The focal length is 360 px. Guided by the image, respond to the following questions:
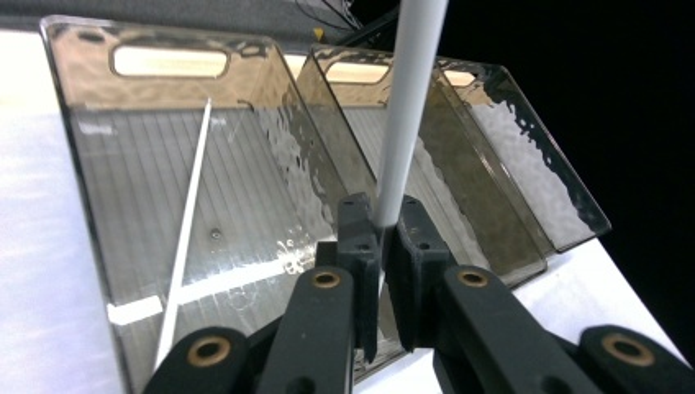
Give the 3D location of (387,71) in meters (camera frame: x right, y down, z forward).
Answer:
(0.046, -0.143, 0.405)

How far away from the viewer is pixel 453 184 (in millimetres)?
406

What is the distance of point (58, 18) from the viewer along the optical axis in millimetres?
217

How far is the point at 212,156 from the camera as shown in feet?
0.989

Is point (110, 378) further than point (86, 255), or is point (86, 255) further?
point (86, 255)

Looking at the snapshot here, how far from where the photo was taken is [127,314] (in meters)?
0.220

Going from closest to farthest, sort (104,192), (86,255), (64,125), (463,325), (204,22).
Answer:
1. (463,325)
2. (64,125)
3. (86,255)
4. (104,192)
5. (204,22)

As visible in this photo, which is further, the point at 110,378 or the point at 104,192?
the point at 104,192

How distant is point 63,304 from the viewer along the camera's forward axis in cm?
21.0

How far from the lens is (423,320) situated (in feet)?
0.262

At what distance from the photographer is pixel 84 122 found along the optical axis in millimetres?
265

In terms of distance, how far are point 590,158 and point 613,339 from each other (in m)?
0.832

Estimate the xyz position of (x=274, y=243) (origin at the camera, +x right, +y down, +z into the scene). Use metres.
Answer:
(-0.059, 0.038, 0.290)

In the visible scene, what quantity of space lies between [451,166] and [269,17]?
145.8 centimetres

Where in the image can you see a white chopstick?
(407, 105)

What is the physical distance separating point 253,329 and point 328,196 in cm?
11.0

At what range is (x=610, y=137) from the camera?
2.304 feet

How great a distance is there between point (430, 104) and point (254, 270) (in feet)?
0.913
